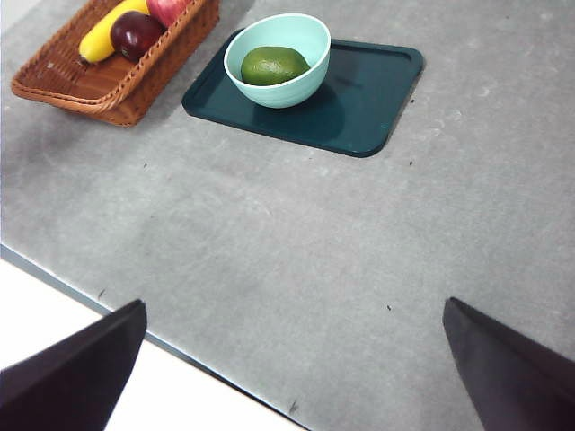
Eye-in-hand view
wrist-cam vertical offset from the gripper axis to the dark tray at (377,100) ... Up: 2.8 cm
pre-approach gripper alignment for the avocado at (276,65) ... Left: 2.0 cm, up: 6.3 cm
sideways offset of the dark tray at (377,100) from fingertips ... Right: 9.2 cm
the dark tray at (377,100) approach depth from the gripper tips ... 36.1 cm
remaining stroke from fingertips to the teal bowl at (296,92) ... 34.4 cm
